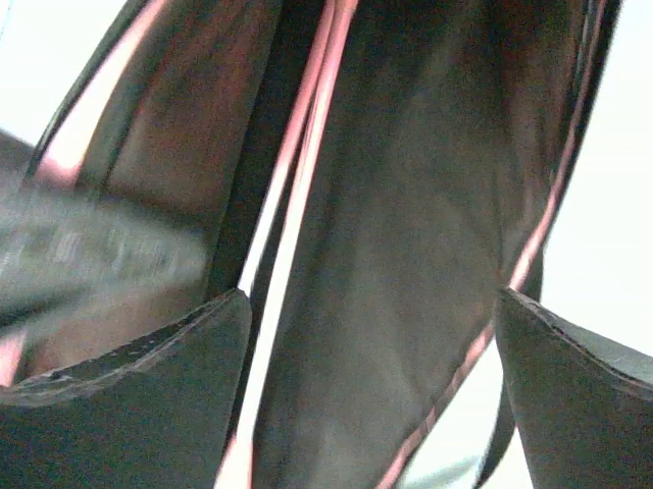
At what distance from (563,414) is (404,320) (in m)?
0.142

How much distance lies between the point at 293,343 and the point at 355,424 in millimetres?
57

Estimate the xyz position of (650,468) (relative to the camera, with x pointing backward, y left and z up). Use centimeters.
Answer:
(-6.0, -4.8, -3.3)

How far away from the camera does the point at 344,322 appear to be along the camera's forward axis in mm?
243

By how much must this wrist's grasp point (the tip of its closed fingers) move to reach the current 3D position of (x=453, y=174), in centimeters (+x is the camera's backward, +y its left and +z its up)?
(-6.6, -4.9, 5.3)

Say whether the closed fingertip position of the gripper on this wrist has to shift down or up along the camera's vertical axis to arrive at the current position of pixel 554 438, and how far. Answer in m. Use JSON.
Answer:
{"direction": "down", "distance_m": 0.025}

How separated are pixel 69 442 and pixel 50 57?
33.0 cm

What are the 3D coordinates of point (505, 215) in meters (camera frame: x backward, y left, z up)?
(-0.206, -0.087, 0.014)

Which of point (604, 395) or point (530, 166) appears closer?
point (604, 395)

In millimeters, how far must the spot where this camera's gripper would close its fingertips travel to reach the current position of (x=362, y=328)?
94

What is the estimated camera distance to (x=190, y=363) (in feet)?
0.344

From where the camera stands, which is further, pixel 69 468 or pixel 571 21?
pixel 571 21

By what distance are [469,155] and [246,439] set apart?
8.29 inches

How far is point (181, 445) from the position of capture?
0.100 metres

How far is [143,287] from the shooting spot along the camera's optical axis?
0.396ft

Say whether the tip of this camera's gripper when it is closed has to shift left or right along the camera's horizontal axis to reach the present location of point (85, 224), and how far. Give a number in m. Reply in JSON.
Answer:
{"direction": "left", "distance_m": 0.068}

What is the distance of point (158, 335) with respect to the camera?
0.108 m

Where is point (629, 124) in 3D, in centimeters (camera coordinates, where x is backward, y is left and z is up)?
(-18.2, -13.5, 5.4)

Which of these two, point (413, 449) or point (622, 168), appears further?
point (413, 449)

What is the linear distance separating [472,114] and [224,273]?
0.163 metres

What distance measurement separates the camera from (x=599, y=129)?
18.7 centimetres

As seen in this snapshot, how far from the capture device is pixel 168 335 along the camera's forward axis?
4.20 inches

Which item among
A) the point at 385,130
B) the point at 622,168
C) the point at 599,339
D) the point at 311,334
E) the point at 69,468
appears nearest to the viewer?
the point at 69,468

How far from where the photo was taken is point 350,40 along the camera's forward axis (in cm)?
22.8

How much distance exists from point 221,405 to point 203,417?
0.013m

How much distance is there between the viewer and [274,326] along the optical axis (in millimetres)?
259

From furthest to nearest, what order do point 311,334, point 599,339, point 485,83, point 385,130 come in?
1. point 311,334
2. point 385,130
3. point 485,83
4. point 599,339
